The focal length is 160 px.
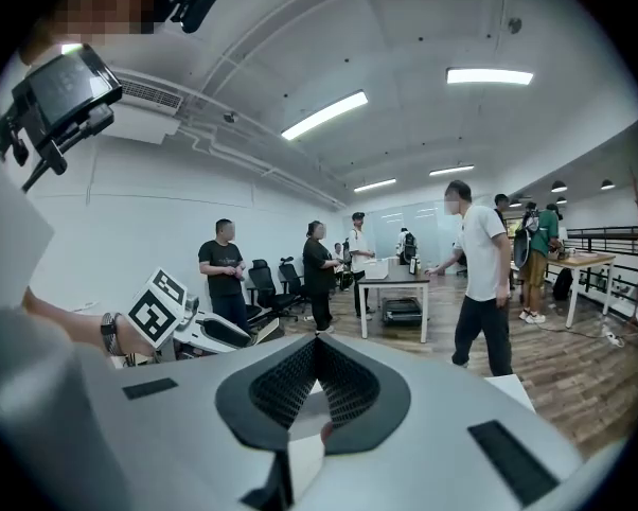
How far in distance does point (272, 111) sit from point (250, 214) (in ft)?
6.299

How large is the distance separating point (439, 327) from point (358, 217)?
76.37 inches

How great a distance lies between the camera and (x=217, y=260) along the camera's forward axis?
150.2cm

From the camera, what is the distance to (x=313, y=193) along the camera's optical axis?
4087 mm

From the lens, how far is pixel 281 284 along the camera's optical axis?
336.0 cm

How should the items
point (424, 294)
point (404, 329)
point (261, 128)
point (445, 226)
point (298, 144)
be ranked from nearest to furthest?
point (424, 294), point (404, 329), point (261, 128), point (298, 144), point (445, 226)

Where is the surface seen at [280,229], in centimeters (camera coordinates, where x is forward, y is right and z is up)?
(350.5, -86.6, 58.3)

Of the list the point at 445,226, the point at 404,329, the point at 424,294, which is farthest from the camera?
the point at 445,226

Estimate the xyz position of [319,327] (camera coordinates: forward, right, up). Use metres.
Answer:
(2.116, 0.008, -0.997)

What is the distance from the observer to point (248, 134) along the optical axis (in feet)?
7.536

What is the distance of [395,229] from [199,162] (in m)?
5.406

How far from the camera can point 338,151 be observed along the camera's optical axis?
377.7 cm

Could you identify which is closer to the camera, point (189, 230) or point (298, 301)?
point (189, 230)

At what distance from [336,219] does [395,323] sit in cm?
449.5

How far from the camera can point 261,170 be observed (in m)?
2.610

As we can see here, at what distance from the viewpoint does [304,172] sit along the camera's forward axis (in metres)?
4.226

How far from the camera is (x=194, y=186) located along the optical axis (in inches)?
79.01

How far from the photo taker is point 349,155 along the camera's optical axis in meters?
4.027

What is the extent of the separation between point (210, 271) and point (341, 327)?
1.888 meters

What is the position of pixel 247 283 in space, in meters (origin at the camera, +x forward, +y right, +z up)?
(2.628, -1.245, -0.489)

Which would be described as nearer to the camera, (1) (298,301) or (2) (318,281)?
(2) (318,281)

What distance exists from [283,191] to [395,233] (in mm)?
3734

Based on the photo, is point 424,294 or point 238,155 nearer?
point 424,294
